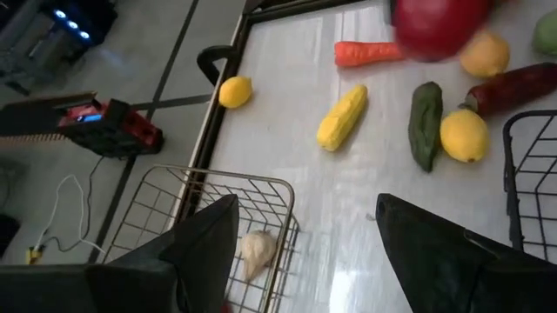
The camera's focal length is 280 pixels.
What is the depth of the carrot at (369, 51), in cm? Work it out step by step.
True size ≈ 3.6 cm
Endpoints: (369, 42), (369, 64)
Size in the image = 64 - 42 = 22 px
Distance from the camera = focal length × true size / size in the image = 280 × 3.6 / 22 = 45.8 cm
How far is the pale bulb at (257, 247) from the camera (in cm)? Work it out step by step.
True size ≈ 5.2 cm
Endpoints: (255, 232), (261, 270)
Size in the image = √((261 - 255)² + (270 - 232)²) = 38 px
Distance from the camera = focal length × true size / size in the image = 280 × 5.2 / 38 = 38.3 cm
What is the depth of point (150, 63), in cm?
243.4
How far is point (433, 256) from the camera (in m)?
0.072
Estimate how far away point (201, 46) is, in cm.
226.9
